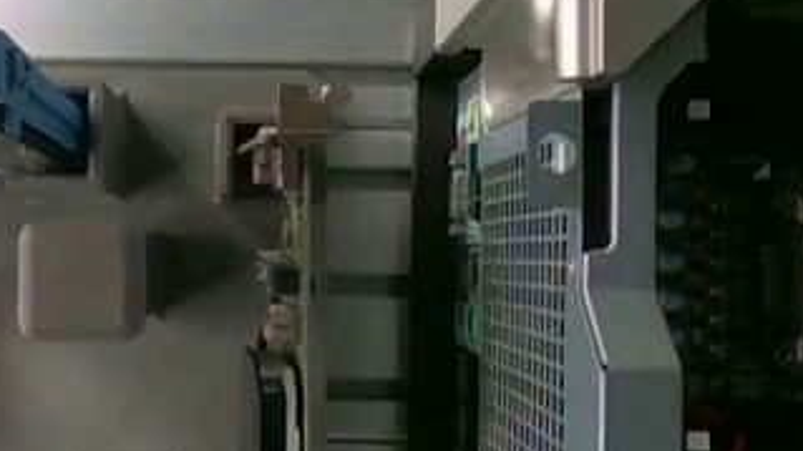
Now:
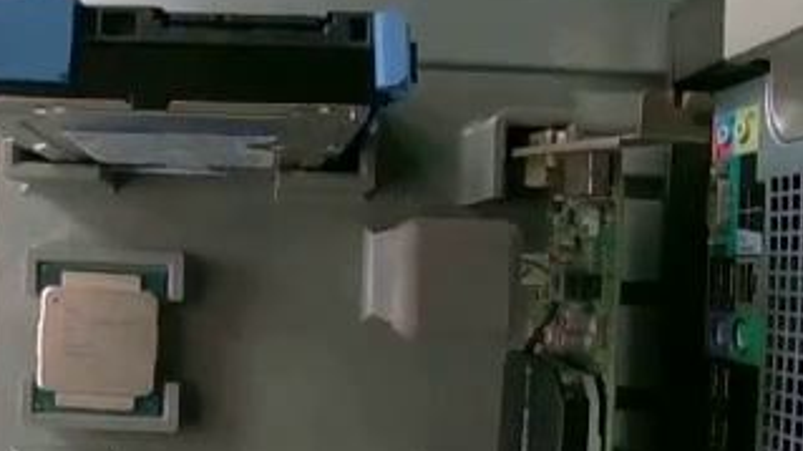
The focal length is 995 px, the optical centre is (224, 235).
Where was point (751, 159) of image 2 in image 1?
[475, 149]
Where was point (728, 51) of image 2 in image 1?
[437, 42]
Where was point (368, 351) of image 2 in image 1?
[120, 350]
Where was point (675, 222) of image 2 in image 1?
[424, 214]
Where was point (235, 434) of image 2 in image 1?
out of view
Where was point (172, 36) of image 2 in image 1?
out of view
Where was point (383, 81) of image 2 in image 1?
out of view
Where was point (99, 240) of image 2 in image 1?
out of view
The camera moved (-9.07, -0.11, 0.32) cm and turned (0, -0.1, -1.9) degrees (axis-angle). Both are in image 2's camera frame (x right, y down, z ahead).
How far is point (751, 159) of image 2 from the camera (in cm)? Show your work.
Same point in image 1: (475, 149)
Lens distortion: small
Corrected for the turn = (475, 149) rotated by (0, 0.1, 1.9) degrees = (480, 157)
Parallax in x = 480 - 751 = -271 px
Pixels from centre = 480 - 224 = 256 px
Depth = (focal length × move right - pixels from centre × move ahead) / parallax = (995 × (-9.07) - 256 × 0.32) / (-271) = (-9024.65 - 81.92) / (-271) = -9106.57 / (-271) = 33.6 cm
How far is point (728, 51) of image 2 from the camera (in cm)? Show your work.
Same point in image 1: (437, 42)
Lens distortion: small
Corrected for the turn = (437, 42) rotated by (0, 0.1, 1.9) degrees = (445, 49)
Parallax in x = 445 - 728 = -283 px
Pixels from centre = 445 - 224 = 221 px
Depth = (focal length × move right - pixels from centre × move ahead) / parallax = (995 × (-9.07) - 221 × 0.32) / (-283) = (-9024.65 - 70.72) / (-283) = -9095.37 / (-283) = 32.1 cm
